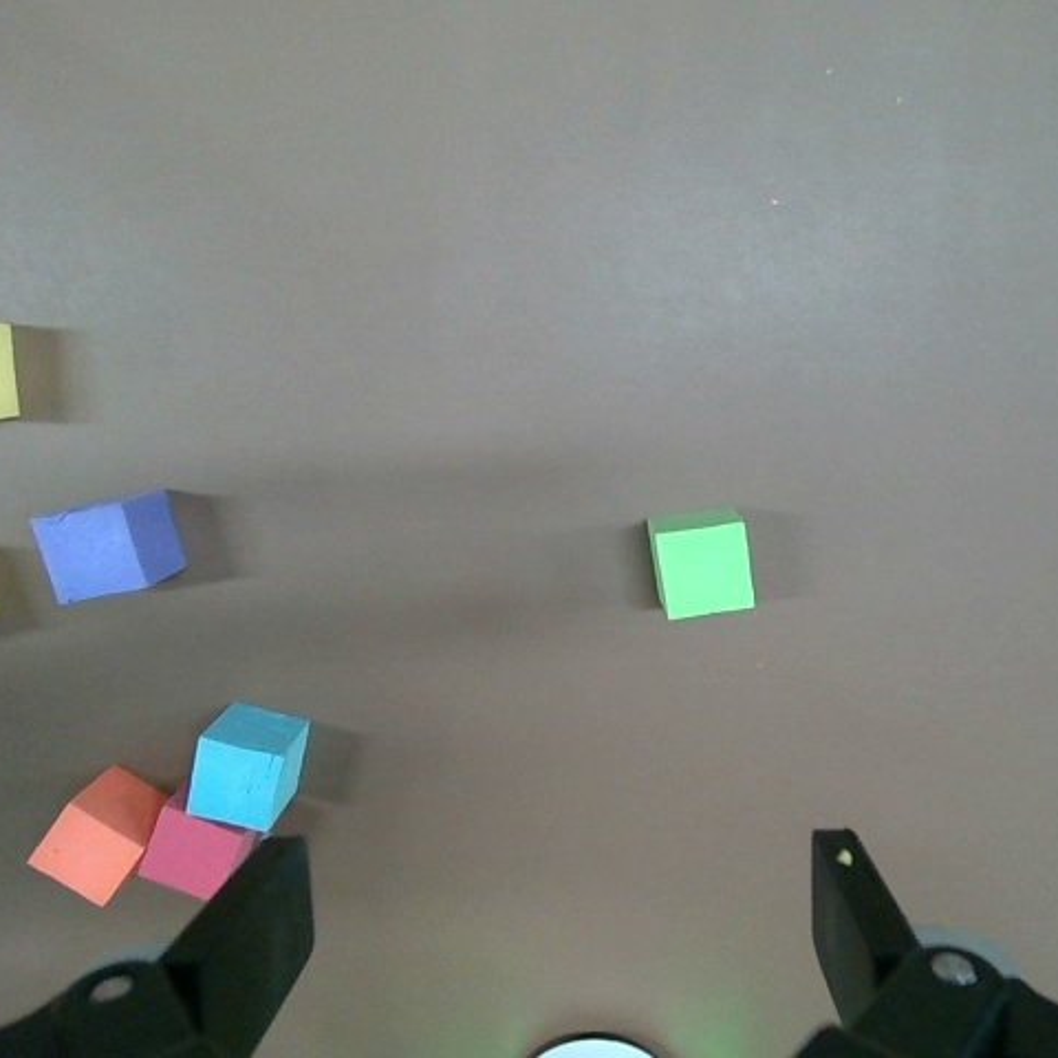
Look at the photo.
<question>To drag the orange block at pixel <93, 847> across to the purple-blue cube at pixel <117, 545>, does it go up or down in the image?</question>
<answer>up</answer>
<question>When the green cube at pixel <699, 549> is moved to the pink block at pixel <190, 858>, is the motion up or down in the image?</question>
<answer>down</answer>
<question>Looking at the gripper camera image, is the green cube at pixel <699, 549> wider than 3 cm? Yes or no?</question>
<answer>yes</answer>
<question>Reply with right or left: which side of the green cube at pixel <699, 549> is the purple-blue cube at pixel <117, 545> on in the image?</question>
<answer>left</answer>
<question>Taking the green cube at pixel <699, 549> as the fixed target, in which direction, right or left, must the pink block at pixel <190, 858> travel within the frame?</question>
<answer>right</answer>
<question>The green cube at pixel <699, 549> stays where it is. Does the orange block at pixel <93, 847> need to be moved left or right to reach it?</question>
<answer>right</answer>
